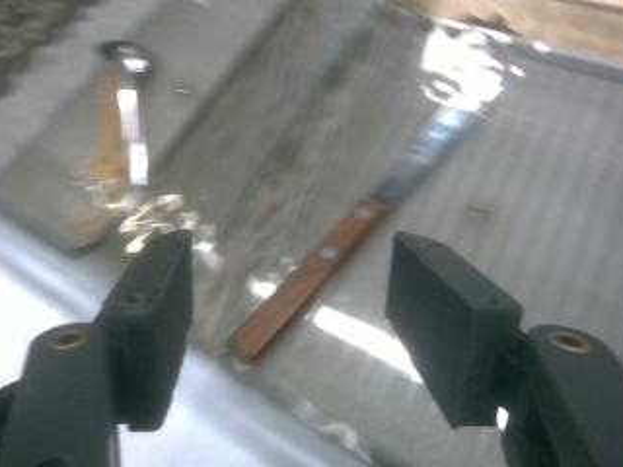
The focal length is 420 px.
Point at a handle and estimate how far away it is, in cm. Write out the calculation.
Location: (279, 308)
Edges: (237, 355), (376, 203)
Apparent span = √((376 - 237)² + (355 - 203)²) = 206 px
True span ≈ 10.3 cm
Depth = focal length · true span / apparent span = 420 · 10.3 / 206 = 21.0 cm
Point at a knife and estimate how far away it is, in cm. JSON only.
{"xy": [452, 121], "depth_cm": 23.9}
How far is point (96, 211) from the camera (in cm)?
24.3
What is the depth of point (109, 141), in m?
0.263
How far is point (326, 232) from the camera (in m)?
0.218
